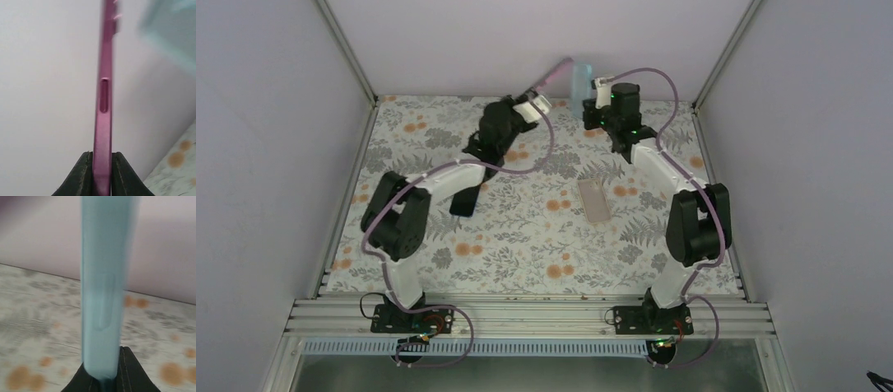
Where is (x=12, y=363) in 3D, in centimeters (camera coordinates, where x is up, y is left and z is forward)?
(-13.7, 16.8, 35.3)

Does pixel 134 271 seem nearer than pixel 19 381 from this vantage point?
No

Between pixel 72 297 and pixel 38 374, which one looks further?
pixel 72 297

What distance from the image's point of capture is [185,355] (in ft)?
1.008

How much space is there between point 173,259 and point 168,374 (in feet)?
0.669

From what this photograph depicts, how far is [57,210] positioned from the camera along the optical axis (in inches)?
13.54

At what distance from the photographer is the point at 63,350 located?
0.353m

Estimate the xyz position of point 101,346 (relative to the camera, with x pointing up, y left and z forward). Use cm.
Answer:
(-1.9, -0.1, 6.3)

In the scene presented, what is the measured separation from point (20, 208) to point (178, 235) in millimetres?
324

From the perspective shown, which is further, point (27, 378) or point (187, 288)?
point (187, 288)

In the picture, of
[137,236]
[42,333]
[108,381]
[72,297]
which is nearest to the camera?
[108,381]

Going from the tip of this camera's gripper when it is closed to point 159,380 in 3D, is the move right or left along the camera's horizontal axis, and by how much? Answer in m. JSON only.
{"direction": "right", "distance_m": 0.096}

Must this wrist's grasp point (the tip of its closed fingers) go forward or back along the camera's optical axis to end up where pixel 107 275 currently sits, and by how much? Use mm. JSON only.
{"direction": "back", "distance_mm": 37}

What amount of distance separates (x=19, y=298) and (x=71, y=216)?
25.7 cm

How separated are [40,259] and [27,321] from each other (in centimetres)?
18.1

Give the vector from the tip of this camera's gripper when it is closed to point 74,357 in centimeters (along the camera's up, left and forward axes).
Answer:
(-8.8, 5.1, 24.4)

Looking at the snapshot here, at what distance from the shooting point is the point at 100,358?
0.064 m

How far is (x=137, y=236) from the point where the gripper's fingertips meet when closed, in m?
0.267

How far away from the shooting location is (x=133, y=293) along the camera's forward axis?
0.419 meters

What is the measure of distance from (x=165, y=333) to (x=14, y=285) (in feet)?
1.372

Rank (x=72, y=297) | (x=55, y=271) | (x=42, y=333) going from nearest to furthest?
(x=42, y=333) < (x=72, y=297) < (x=55, y=271)

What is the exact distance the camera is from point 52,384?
314 mm

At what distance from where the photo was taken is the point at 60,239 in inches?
15.90

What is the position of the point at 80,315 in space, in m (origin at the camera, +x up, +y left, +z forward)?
(-0.048, 0.039, 0.404)

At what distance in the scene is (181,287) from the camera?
360 mm

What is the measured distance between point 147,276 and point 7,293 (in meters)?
0.375

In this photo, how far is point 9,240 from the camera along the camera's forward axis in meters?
0.489
